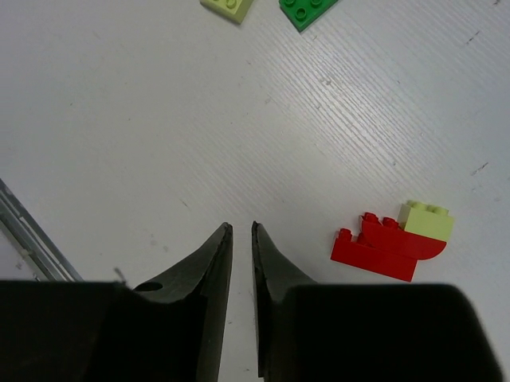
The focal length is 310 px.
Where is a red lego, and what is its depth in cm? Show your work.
Location: (386, 236)
Endpoints: (360, 225), (440, 252)
Span in the image = √((440 - 360)² + (252 - 225)²) = 84 px
Actual span ≈ 6.2 cm
Distance from the camera = focal length · actual span / span in the image = 310 · 6.2 / 84 = 22.9 cm
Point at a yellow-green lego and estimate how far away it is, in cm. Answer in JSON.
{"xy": [429, 220], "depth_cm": 23.5}
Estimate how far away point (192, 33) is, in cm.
30.0
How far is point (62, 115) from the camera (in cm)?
34.3
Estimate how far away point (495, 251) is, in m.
0.254
